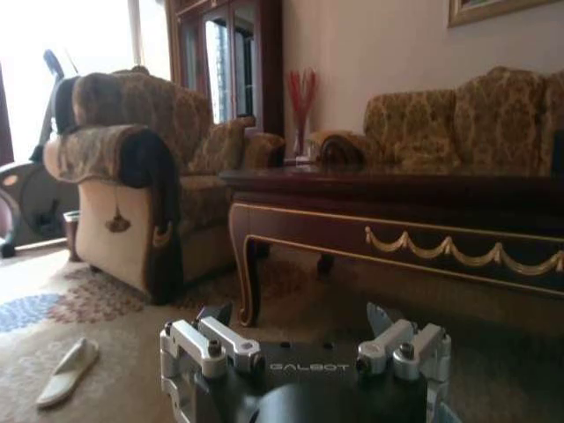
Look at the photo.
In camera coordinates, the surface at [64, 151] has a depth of 154.6 cm.
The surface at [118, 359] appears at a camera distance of 105.9 cm.
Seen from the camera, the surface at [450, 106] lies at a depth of 226.8 cm.
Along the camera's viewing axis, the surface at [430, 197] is 78.2 cm out.
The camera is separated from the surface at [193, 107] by 216.7 cm.
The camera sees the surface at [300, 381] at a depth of 11.4 cm.
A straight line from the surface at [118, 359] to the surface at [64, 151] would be 100.3 cm long.
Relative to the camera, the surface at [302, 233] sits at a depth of 104.3 cm.
